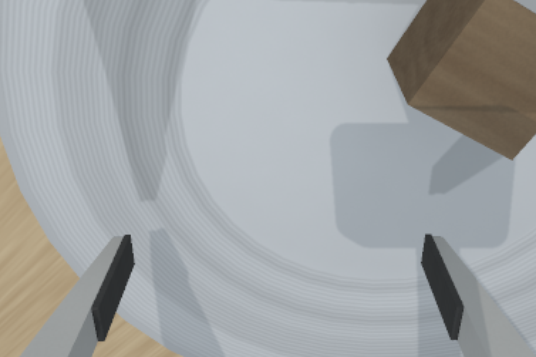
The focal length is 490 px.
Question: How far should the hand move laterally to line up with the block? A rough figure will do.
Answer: right: 0.05 m

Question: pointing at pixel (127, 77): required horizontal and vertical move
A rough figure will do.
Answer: left: 0.05 m; up: 0.05 m

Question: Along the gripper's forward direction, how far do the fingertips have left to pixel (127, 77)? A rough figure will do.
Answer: approx. 0.02 m

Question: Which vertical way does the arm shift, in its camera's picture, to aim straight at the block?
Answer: up

